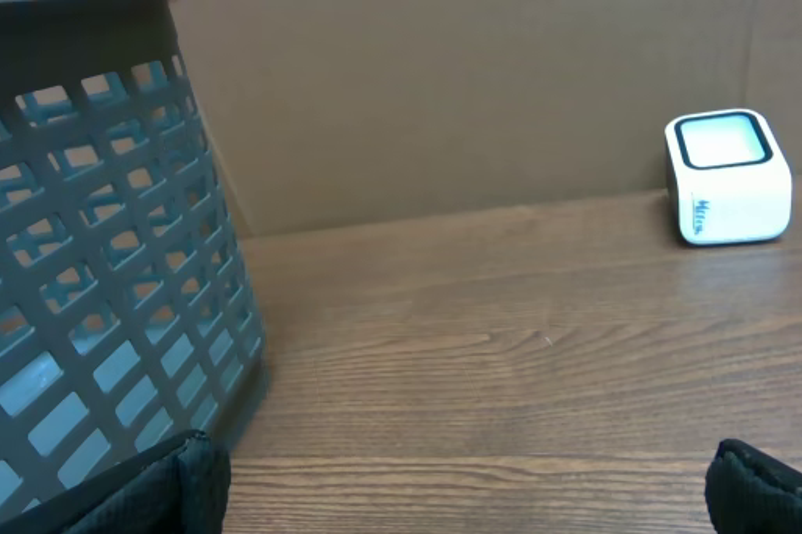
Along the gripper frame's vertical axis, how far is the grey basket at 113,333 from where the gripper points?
52 mm down.
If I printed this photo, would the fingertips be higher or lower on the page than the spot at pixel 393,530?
Higher.
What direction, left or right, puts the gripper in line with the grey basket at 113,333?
Left.
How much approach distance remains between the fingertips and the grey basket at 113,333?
129 mm.
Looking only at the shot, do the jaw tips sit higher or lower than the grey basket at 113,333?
Lower.
